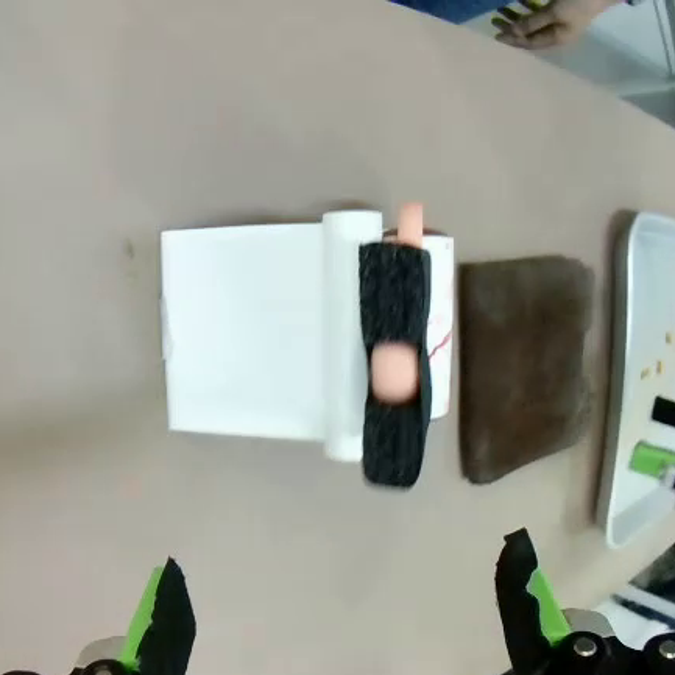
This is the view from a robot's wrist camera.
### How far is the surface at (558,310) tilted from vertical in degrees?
86°

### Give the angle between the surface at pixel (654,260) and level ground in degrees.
1°

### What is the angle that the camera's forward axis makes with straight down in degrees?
35°

